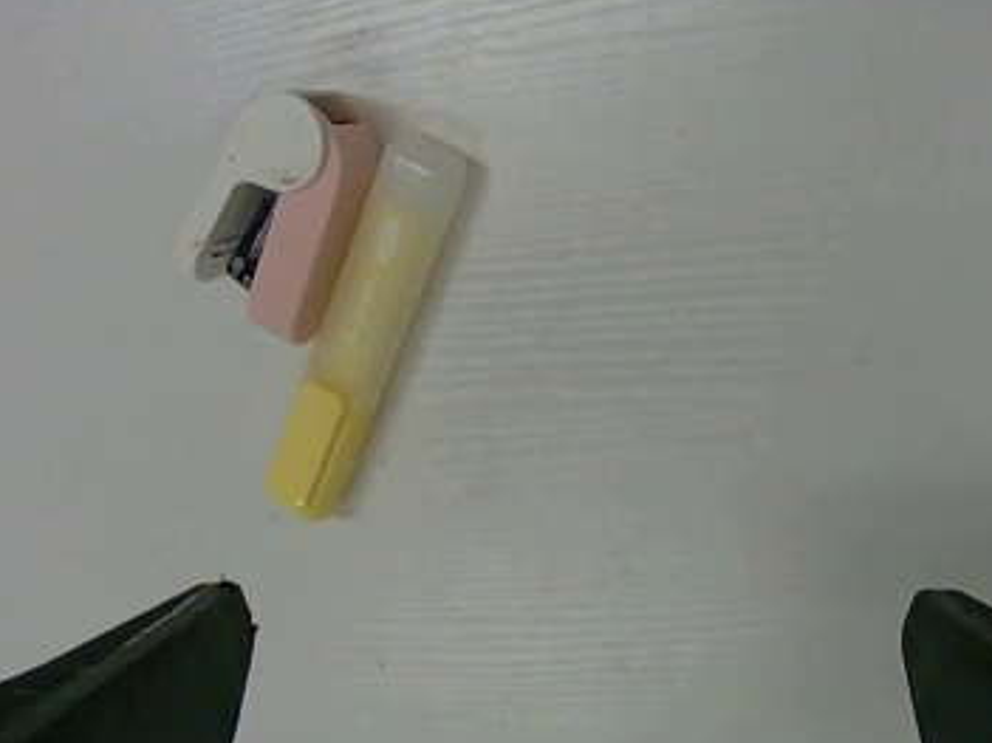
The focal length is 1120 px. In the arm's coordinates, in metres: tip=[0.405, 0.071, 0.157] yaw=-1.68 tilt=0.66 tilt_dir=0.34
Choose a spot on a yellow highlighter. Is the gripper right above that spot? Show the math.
Yellow highlighter: pixel (419, 185)
Where the gripper would land: (763, 385)
Error right in the picture ≈ -0.091 m
Error up in the picture ≈ 0.050 m
Picture right, in the arm's axes = (cos(yaw), sin(yaw)) = (cos(-1.68), sin(-1.68)) = (-0.109, -0.994)
Picture up, in the arm's axes = (-sin(yaw), cos(yaw)) = (0.994, -0.109)
Move = error right × picture right + error up × picture up = -0.091 × (-0.109, -0.994) + 0.050 × (0.994, -0.109) = (0.060, 0.085) m
Goal = tip + move = (0.405, 0.071) + (0.060, 0.085) = (0.465, 0.156) m
Distance to move = √(0.060² + 0.085²) = 0.104 m
Lined up (within 0.02 m)? 0.104 ≥ 0.02, so no
